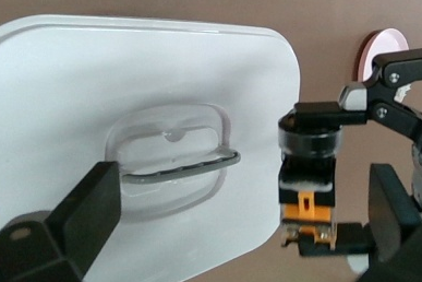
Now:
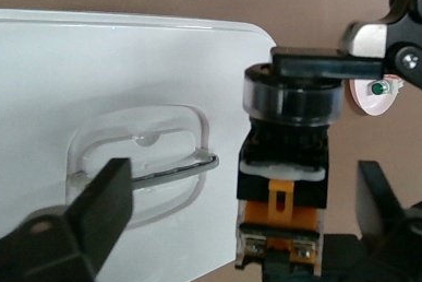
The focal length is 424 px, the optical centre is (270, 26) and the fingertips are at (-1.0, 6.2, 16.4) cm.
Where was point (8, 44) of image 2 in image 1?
[54, 47]
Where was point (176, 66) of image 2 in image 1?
[201, 68]
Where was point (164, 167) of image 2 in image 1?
[190, 161]
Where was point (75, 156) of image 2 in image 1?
[111, 150]
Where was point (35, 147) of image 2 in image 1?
[77, 141]
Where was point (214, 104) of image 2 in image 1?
[235, 104]
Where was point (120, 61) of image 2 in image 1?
[151, 63]
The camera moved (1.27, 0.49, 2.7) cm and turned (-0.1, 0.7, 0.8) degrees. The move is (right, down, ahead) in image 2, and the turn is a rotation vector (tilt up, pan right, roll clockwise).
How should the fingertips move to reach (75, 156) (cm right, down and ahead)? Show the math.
Match in image 1: (111, 150)
Lens distortion: small
With the camera's turn undone = (111, 150) rotated by (0.1, -0.7, -0.8) degrees = (107, 152)
Parallax in x = 107 - 75 = 32 px
Pixels from centre = 107 - 270 = -163 px
Depth = (focal length * move right - pixels from centre * move ahead) / parallax = (424 * 1.27 - (-163) * 2.7) / 32 = (538.48 - (-440.1)) / 32 = 978.58 / 32 = 30.6 cm
Right of the camera ~ -14.2 cm
Down from the camera ~ 9.5 cm
Offset = (right, down, depth) - fingertips = (-14.2, 9.5, 30.6) - (-1.0, 6.2, 16.4) = (-13.2, 3.3, 14.2) cm
Would the fingertips close on that exact spot? no
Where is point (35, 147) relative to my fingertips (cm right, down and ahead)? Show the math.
Match in image 1: (77, 141)
Lens distortion: small
With the camera's turn undone = (77, 141) rotated by (0.1, -0.7, -0.8) degrees = (72, 144)
Parallax in x = 72 - 35 = 37 px
Pixels from centre = 72 - 270 = -198 px
Depth = (focal length * move right - pixels from centre * move ahead) / parallax = (424 * 1.27 - (-198) * 2.7) / 37 = (538.48 - (-534.6)) / 37 = 1073.08 / 37 = 29.0 cm
Right of the camera ~ -16.3 cm
Down from the camera ~ 8.3 cm
Offset = (right, down, depth) - fingertips = (-16.3, 8.3, 29.0) - (-1.0, 6.2, 16.4) = (-15.3, 2.1, 12.6) cm
Would the fingertips close on that exact spot? no
